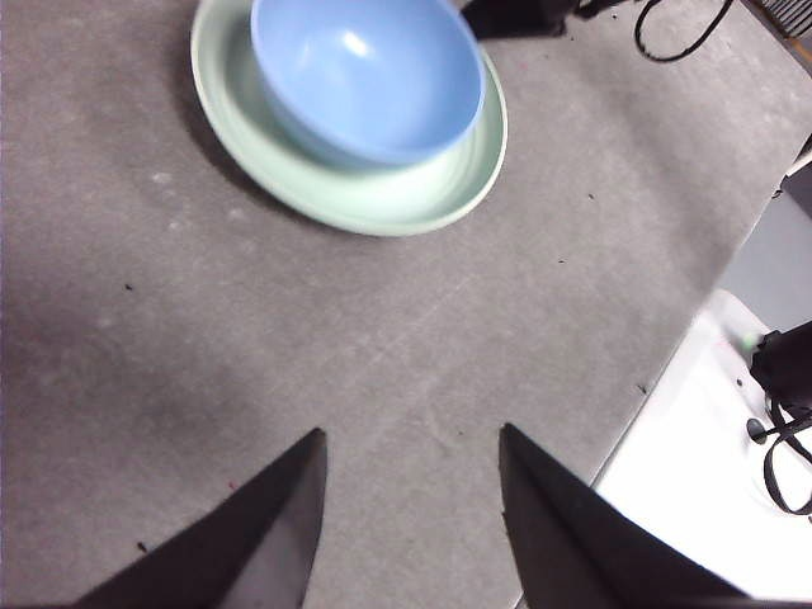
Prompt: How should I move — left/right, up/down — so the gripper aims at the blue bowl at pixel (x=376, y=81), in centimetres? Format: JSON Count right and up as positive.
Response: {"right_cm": -3, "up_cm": 8}

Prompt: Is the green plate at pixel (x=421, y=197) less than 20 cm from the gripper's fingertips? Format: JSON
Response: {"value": false}

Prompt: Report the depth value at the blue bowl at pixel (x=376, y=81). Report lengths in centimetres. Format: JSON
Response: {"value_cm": 40}

